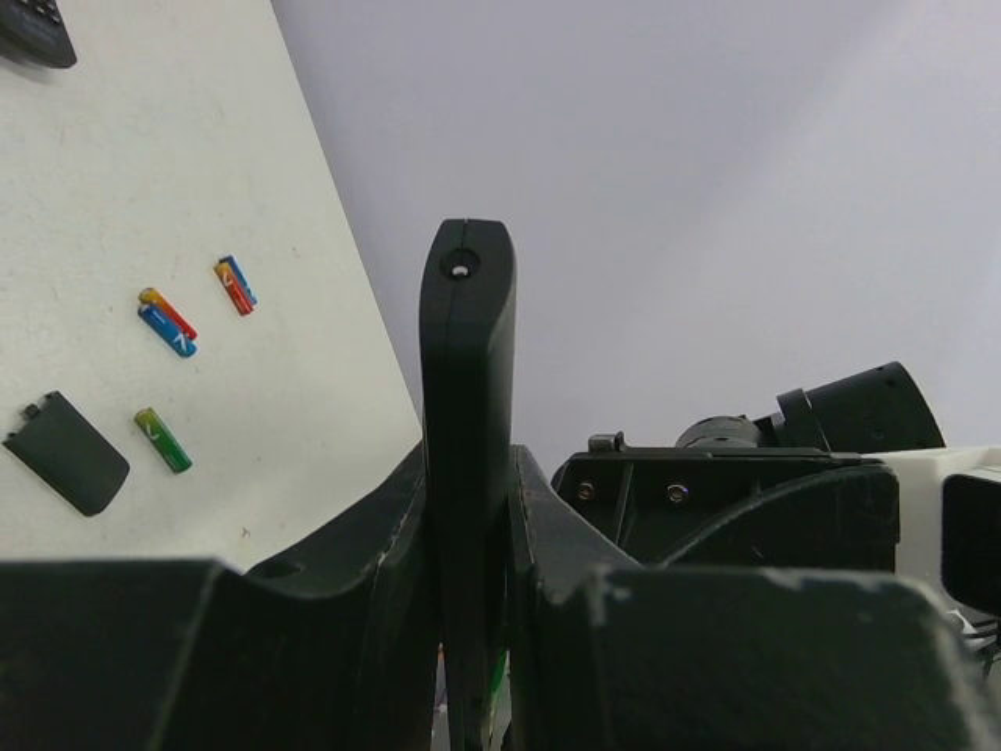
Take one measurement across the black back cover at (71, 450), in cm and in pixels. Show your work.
Physical size ≈ 3.6 cm
Endpoints: (45, 480), (93, 427)
Size in the image = √((93 - 45)² + (480 - 427)²) = 72 px
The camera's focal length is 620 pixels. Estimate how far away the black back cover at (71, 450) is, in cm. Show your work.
Distance = focal length · physical size / size in the image = 620 · 3.6 / 72 = 31.0 cm
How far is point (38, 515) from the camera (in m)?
0.28
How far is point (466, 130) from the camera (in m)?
0.78
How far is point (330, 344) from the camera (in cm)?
63.8
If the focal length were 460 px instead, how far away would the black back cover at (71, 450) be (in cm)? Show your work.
Distance = focal length · physical size / size in the image = 460 · 3.6 / 72 = 23.0 cm
